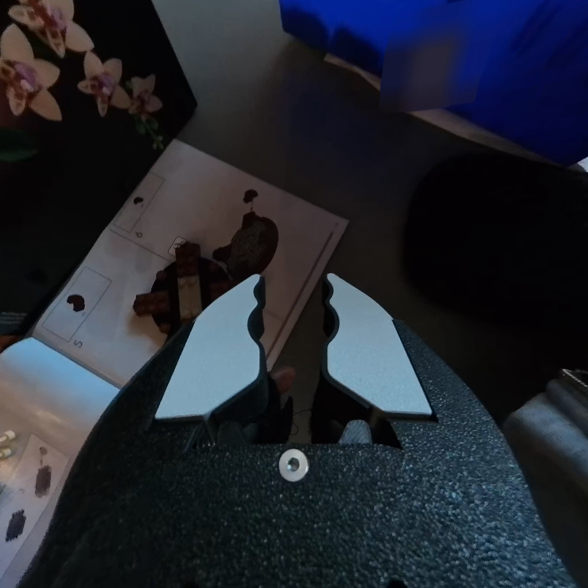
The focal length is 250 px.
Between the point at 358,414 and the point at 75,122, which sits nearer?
the point at 358,414

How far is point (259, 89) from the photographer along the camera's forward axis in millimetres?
223

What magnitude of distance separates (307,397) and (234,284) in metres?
0.100

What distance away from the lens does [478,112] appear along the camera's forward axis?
19.2 cm

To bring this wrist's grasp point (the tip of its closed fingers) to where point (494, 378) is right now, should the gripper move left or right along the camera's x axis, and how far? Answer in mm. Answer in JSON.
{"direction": "right", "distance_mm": 146}

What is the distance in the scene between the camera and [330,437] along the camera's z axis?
0.175 m

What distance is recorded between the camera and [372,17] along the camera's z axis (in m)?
0.176

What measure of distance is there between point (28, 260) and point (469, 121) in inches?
13.61

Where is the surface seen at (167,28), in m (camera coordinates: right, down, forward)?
(-0.120, -0.252, 0.235)

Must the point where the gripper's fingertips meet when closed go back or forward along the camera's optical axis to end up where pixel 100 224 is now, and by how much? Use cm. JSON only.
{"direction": "forward", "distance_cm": 5.4}

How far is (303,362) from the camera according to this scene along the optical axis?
18.5cm

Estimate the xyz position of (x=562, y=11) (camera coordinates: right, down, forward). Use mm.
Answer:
(137, -144, 126)

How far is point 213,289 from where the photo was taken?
0.184m

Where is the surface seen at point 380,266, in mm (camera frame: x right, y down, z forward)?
(68, -22, 195)

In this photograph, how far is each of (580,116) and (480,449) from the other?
0.230 m

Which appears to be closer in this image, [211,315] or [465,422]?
[465,422]

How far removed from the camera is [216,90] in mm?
224

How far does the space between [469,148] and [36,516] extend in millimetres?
430

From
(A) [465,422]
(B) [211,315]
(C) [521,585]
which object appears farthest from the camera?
(B) [211,315]

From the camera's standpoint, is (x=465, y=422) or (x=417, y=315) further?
(x=417, y=315)

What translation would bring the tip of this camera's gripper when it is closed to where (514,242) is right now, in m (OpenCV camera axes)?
(0.160, -0.029, 0.035)

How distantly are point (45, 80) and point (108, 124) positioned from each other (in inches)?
1.46

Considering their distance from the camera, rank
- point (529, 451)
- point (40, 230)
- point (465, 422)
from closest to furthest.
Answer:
1. point (465, 422)
2. point (529, 451)
3. point (40, 230)

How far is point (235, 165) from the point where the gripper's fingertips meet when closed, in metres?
0.132

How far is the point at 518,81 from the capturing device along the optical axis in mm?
161

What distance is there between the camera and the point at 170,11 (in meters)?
0.238

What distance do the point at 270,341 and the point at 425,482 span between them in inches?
5.81
